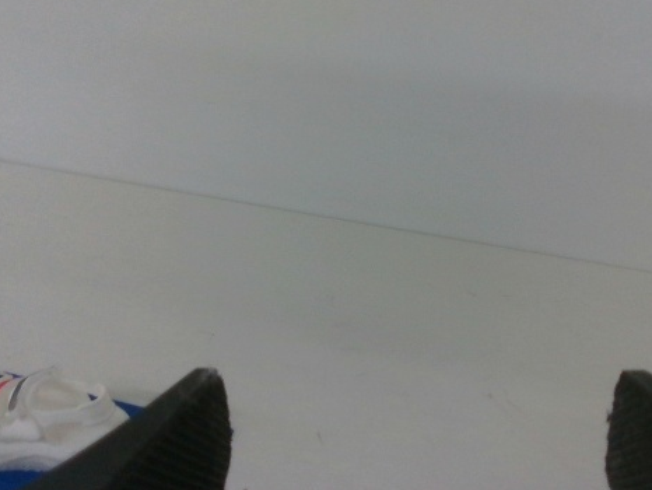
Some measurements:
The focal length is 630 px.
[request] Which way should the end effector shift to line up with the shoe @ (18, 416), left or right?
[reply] Left.
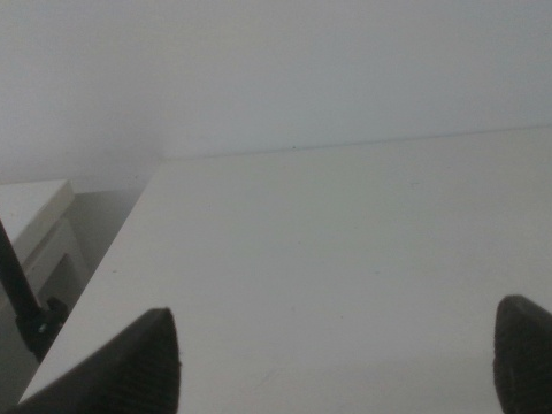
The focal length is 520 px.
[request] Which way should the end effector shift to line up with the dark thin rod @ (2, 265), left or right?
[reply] Left.
